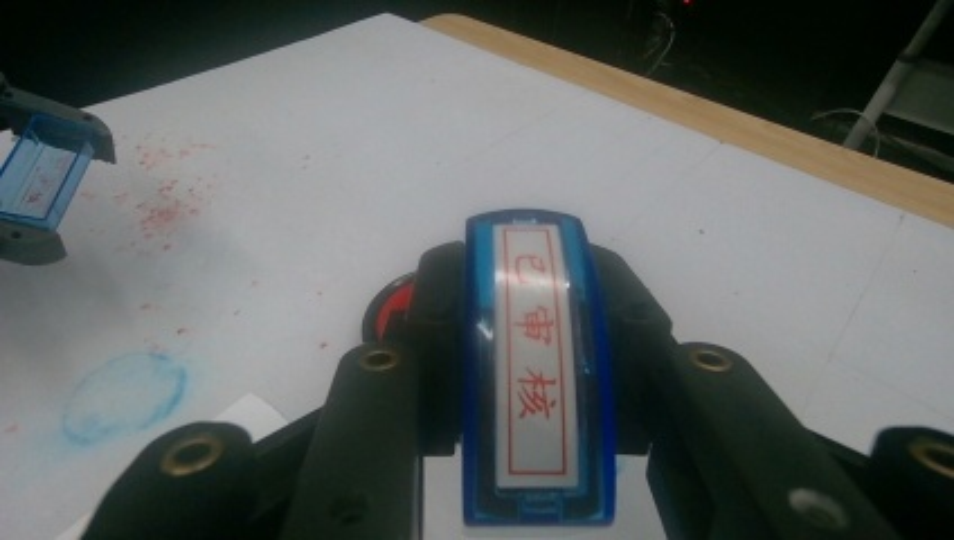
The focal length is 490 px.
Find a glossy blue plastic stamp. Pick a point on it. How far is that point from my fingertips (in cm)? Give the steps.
Where the fingertips would meet: pixel (514, 298), depth ≈ 11.2 cm
Glossy blue plastic stamp: pixel (538, 406), depth ≈ 7.5 cm
Forward = object depth − fingertip depth = 7.5 − 11.2 = -3.7 cm
Right of the fingertips ≈ 0.1 cm
Down from the fingertips ≈ 1.5 cm
Total distance = √(forward² + right² + down²) = √((-3.7)² + 0.1² + 1.5²) = 4.0 cm
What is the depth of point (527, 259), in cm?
8.7
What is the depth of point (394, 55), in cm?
47.0
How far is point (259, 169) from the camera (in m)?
0.33
